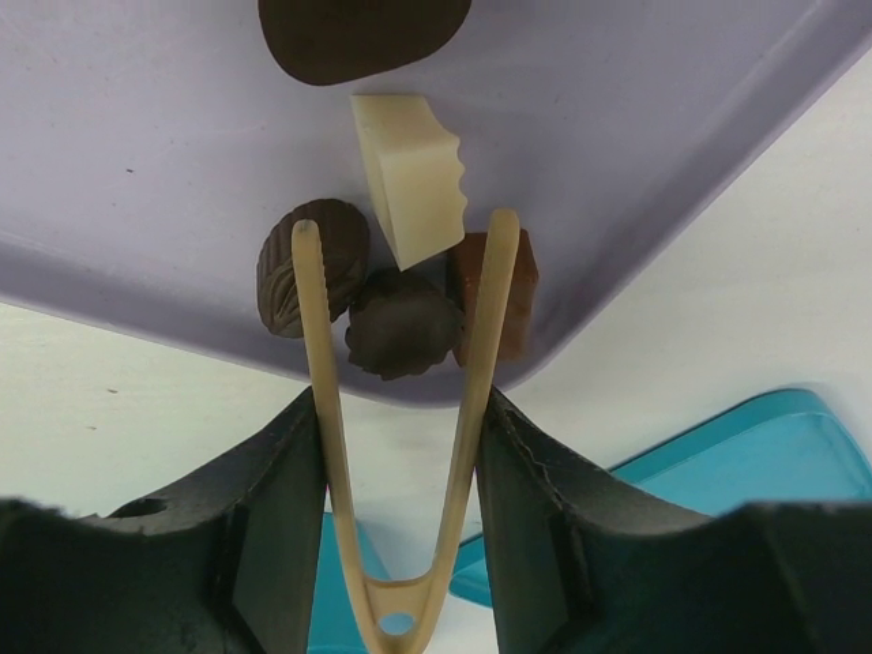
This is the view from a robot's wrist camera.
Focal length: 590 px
To line up with the lavender tray seen at (106, 136), the gripper must shift left.
From the end effector fingertips to the dark chocolate seen at (401, 327) it is 1.9 cm.
Measured from the camera, the lavender tray seen at (106, 136) is 11.9 cm away.
